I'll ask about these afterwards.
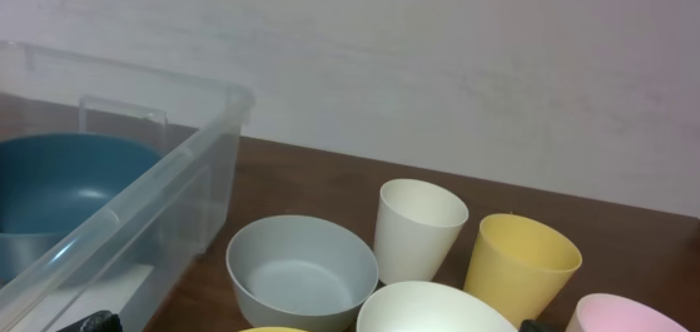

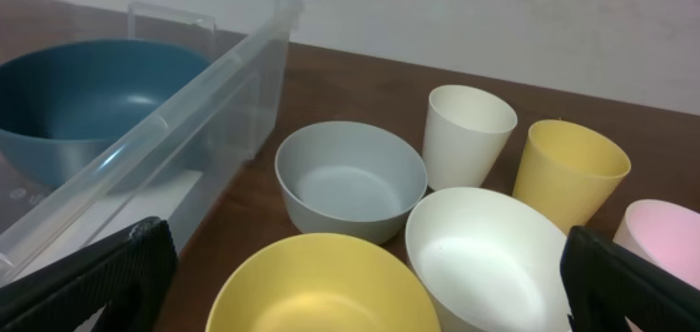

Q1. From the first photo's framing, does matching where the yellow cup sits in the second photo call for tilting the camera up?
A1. No

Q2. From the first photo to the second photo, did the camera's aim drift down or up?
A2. Down

